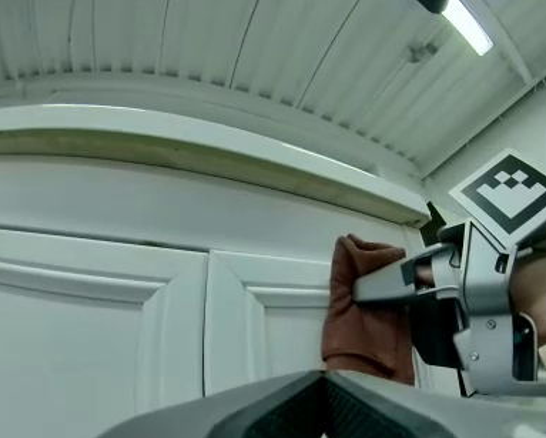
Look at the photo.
Q1. What's the distance to point 375,147 from the camera position? Give it in mm. Digits only.
A1. 2496

Q2. What's nearer the camera in this picture, point 196,213 or point 163,403?
A2. point 163,403

Q3. What is the direct line distance between point 375,147 and point 163,403? Give it in mm. Digits only.
A3. 2925

Q4. distance from camera to point 416,114? Give it in mm. Digits only.
A4. 2099

Q5. What's the as-the-crow-flies distance from point 307,340 to point 241,120? Give it in mm. Digits only.
A5. 2293

Q6. How much more depth does point 241,120 have than point 307,340? Give it in mm. Digits only.
A6. 1980

Q7. Please report the distance between the lens and point 180,204. Give it in mm. Digits only.
A7. 226

